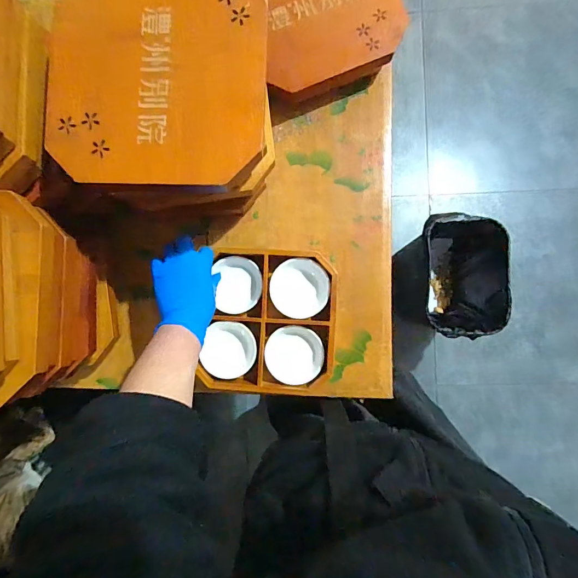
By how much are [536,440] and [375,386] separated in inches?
40.23

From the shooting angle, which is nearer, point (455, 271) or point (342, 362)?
point (342, 362)

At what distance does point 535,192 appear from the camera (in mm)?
1332

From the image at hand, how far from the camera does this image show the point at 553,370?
4.340ft

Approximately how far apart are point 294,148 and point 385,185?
15.7 centimetres

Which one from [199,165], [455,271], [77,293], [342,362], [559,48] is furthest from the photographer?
[559,48]

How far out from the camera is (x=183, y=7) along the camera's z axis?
1.297ft

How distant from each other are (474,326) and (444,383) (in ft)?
1.222

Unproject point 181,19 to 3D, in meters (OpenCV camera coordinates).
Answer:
(-0.112, -0.276, 0.395)

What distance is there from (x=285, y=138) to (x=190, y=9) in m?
0.263

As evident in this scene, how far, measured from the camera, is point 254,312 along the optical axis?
0.592m

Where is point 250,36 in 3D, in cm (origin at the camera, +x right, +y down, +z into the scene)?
(-4.1, -25.3, 39.3)

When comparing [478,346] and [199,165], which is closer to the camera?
[199,165]

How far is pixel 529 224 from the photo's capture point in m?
1.324

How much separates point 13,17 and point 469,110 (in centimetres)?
138.0

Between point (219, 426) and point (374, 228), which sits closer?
point (374, 228)

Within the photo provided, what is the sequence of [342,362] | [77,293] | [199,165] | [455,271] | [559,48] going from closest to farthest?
[199,165] → [77,293] → [342,362] → [455,271] → [559,48]

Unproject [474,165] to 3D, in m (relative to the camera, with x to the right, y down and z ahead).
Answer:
(0.626, -0.421, 1.398)

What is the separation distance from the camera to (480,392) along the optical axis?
1303 mm

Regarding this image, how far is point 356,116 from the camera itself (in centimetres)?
63.7

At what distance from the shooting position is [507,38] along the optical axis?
1.402m

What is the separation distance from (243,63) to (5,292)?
12.82 inches

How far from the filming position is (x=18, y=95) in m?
0.377
